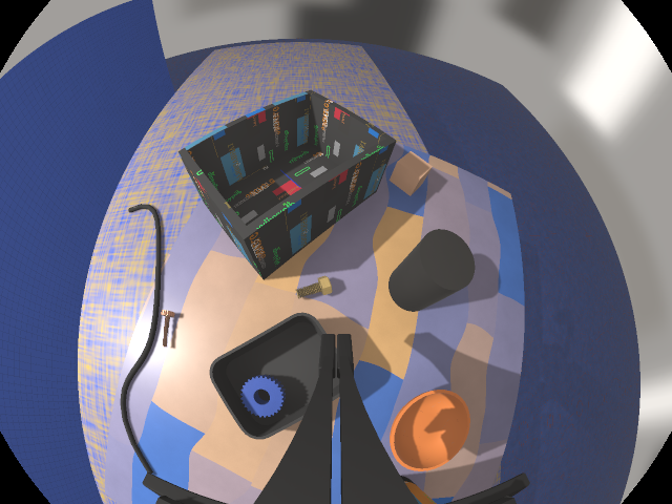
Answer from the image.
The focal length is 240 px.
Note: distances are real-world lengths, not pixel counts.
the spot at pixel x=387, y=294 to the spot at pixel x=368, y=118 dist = 12.0 inches.
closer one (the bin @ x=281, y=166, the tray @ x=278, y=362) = The tray.
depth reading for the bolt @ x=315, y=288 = 8.4 inches.
